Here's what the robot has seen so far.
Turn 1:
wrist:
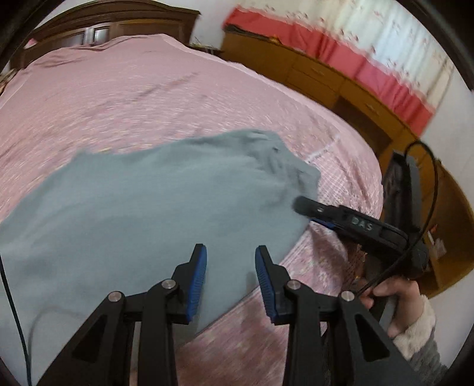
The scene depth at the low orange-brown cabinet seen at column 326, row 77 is 113 centimeters.
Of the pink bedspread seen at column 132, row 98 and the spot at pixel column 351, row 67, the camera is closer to the pink bedspread seen at column 132, row 98.
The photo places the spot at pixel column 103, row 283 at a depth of 11 centimeters.
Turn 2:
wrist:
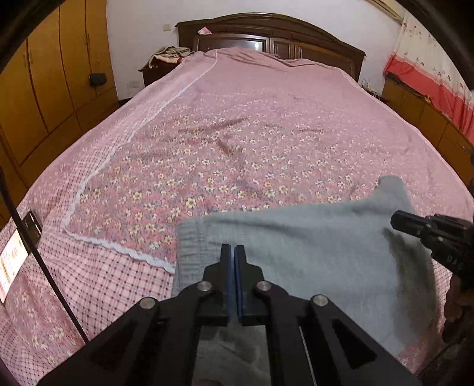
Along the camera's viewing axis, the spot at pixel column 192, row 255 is 14 centimeters out.
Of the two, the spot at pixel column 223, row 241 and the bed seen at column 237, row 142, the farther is the bed seen at column 237, row 142.
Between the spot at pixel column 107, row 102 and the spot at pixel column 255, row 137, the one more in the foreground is the spot at pixel column 255, row 137.
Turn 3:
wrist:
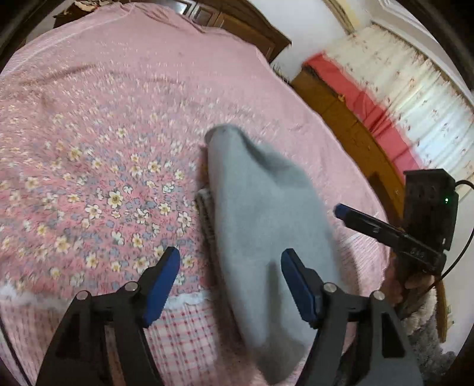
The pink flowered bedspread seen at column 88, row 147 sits 12 centimeters from the camera.
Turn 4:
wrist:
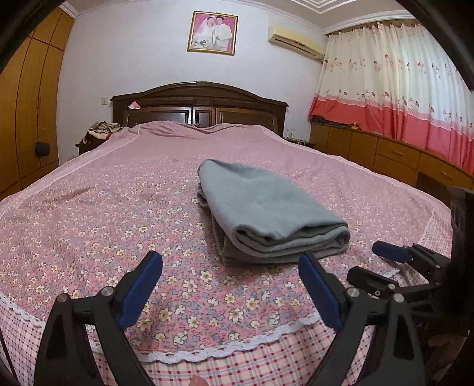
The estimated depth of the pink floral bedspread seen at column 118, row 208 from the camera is 24 centimeters.
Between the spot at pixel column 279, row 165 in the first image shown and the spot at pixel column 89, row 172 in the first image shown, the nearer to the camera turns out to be the spot at pixel column 89, row 172 in the first image shown.
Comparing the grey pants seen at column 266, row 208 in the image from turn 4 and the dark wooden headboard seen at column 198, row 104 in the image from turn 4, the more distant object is the dark wooden headboard.
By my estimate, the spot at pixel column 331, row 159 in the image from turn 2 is 25 centimeters from the camera.
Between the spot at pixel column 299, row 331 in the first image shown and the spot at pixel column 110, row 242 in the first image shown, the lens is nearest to the spot at pixel column 299, row 331 in the first image shown.
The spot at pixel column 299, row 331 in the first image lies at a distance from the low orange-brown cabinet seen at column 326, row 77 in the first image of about 174 centimeters.
